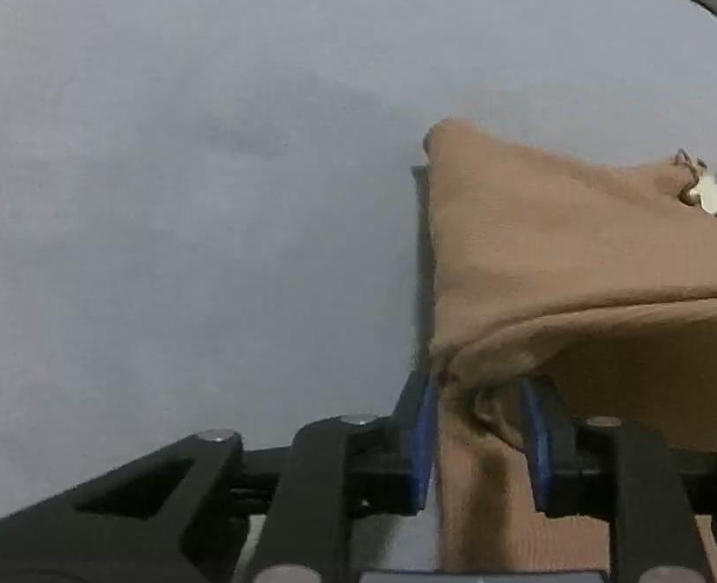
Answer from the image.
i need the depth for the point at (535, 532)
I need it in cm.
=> roughly 17.4 cm
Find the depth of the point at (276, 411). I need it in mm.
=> roughly 187 mm
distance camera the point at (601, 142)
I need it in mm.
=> roughly 366 mm
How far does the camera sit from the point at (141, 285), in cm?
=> roughly 19.9 cm
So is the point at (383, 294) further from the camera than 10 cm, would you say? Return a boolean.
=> true
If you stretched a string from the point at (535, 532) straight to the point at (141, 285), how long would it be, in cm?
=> roughly 13.9 cm
